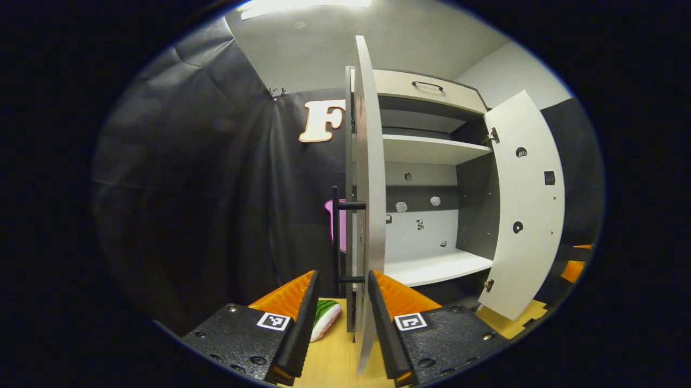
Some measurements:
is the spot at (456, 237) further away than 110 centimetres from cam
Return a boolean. False
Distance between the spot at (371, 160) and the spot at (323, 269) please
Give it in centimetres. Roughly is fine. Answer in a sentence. The distance separating the spot at (371, 160) and the spot at (323, 269) is roughly 80 centimetres.
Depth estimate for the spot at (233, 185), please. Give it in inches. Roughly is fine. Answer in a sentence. The camera is separated from the spot at (233, 185) by 20 inches.
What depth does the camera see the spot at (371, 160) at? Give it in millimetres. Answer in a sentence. The camera is separated from the spot at (371, 160) by 154 millimetres.
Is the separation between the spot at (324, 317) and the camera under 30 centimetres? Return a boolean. False
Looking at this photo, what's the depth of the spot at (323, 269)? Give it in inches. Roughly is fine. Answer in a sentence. Relative to the camera, the spot at (323, 269) sits at a depth of 31 inches.
